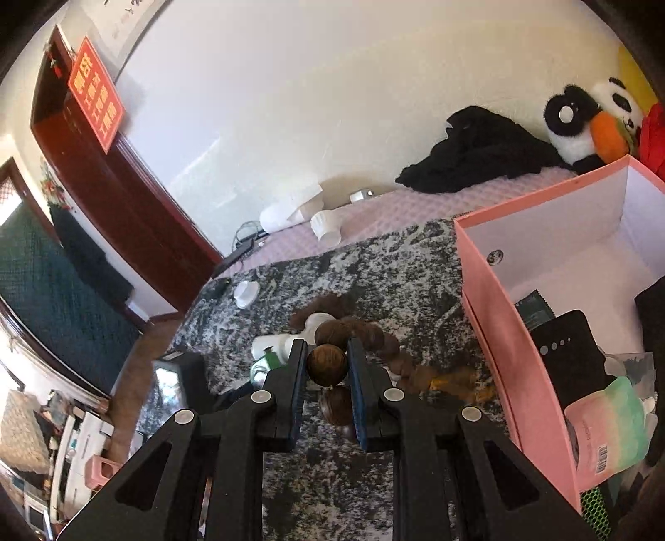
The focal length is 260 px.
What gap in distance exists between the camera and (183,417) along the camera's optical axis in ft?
0.206

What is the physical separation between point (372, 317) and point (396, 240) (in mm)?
143

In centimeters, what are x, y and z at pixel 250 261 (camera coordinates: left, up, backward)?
(19.6, 5.6, -63.7)

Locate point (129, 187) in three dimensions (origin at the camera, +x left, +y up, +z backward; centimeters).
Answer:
(121.6, 59.6, -114.2)

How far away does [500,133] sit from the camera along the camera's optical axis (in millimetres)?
346

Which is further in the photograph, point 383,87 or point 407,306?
point 383,87

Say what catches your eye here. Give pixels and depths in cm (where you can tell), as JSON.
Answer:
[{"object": "brown wooden bead bracelet", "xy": [326, 366]}, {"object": "pink box", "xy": [499, 316], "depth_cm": 14.3}, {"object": "panda toy", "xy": [582, 121]}, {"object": "pastel pouch", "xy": [611, 429]}, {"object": "beads", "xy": [387, 346]}]

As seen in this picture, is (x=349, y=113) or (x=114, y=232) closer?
(x=349, y=113)

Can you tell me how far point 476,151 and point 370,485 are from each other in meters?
0.539

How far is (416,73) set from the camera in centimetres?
35.8

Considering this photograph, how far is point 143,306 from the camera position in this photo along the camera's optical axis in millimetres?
1872

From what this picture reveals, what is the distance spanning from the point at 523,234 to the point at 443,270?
13.3 centimetres

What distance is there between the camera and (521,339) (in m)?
0.110

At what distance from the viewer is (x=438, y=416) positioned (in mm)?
68

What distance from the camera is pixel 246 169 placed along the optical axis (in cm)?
65.5

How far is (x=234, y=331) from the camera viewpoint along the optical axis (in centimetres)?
45.9

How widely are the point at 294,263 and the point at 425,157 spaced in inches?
15.00

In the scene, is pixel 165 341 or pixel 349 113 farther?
pixel 165 341
